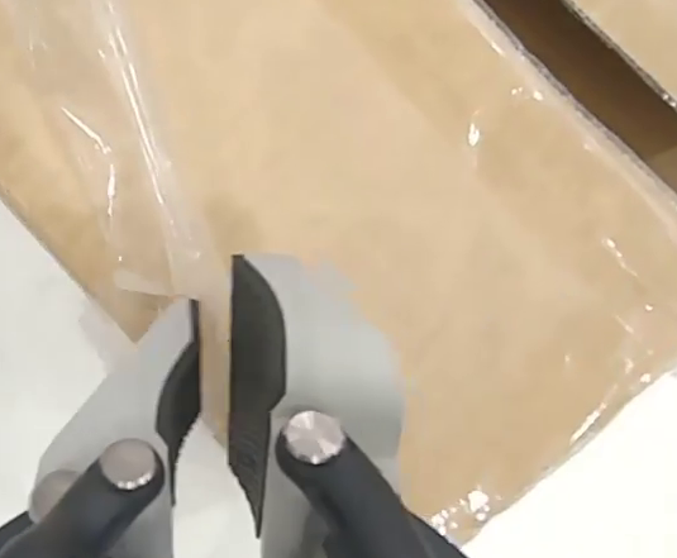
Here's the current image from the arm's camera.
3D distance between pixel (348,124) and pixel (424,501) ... 94 millimeters.
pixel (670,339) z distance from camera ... 161 millimeters.
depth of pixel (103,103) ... 143 millimeters.
